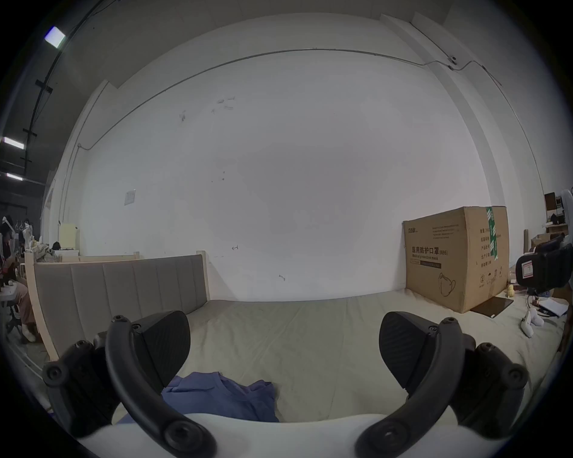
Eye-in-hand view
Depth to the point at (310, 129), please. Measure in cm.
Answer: about 121.5 cm
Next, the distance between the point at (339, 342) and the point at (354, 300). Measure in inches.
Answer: about 19.8 in
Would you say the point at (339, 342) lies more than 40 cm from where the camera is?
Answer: yes
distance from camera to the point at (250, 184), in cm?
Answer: about 123.1 cm
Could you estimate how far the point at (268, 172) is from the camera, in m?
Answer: about 1.224 m
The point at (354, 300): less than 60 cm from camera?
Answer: no
